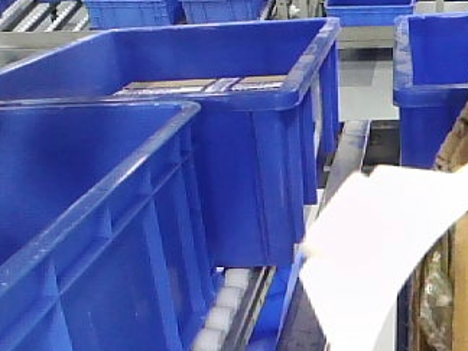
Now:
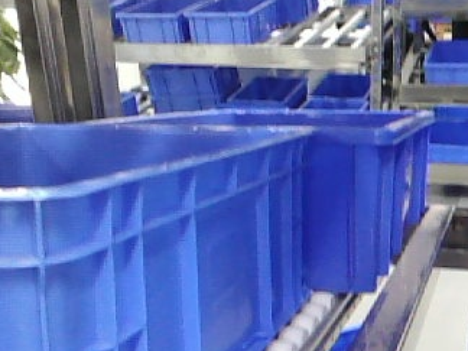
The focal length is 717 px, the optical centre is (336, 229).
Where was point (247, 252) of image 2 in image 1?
[139, 285]
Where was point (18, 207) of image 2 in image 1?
out of view
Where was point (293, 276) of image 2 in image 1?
[200, 273]
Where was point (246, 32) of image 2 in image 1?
out of view
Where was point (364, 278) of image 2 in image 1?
[279, 248]
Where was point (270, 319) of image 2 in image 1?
[178, 339]
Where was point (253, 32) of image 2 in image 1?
out of view
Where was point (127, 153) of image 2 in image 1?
out of view
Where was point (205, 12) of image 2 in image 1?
out of view
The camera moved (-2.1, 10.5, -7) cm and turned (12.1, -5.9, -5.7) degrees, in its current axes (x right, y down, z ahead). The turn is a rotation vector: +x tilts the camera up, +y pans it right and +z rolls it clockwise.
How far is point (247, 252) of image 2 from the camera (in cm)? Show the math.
Match in image 1: (139, 285)
Lens distortion: small
Corrected for the turn = (139, 285) rotated by (-12.1, 5.9, 5.7) degrees = (199, 422)
Shift in y = 422 - 252 = 170 px
Pixels from centre = 422 - 229 = 193 px
Depth = (focal length * move down - pixels from centre * move ahead) / shift = (717 * 10.5 - 193 * (-7)) / 170 = (7528.5 - (-1351)) / 170 = 8879.5 / 170 = 52.2 cm
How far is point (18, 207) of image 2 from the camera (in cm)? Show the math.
Match in image 1: out of view, so can't triangulate
Estimated depth ≈ 28.3 cm
